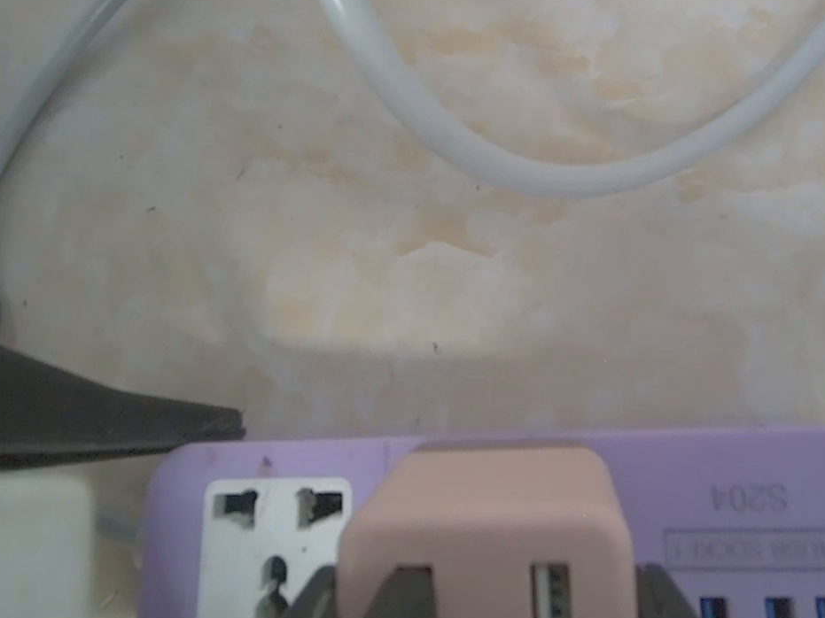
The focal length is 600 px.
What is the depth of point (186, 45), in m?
0.186
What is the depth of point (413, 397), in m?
0.158
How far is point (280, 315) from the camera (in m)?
0.166
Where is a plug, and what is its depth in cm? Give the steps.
Location: (505, 518)
Edge pixels: (338, 588), (635, 579)
Apparent size = sqrt((635 - 338)^2 + (588 - 579)^2) = 297 px
Physical size: about 3.9 cm
Distance from the camera = focal length * physical size / apparent size = 600 * 3.9 / 297 = 7.9 cm
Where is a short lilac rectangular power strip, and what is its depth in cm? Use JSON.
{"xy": [758, 511], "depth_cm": 10.9}
